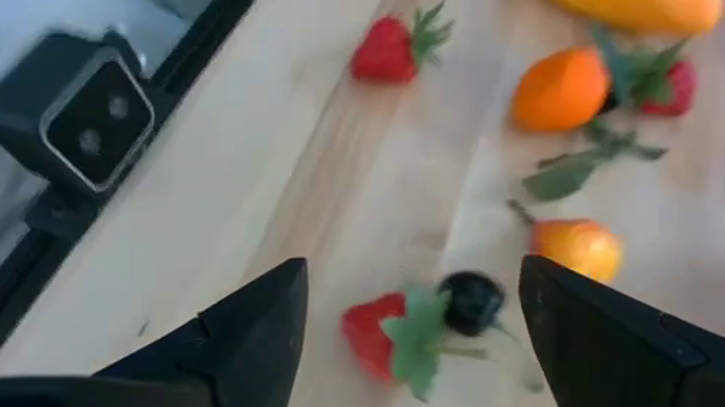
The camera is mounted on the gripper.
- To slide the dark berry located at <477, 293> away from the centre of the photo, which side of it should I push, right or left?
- left
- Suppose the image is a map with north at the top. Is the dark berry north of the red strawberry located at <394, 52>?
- no
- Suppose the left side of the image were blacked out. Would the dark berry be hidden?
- no
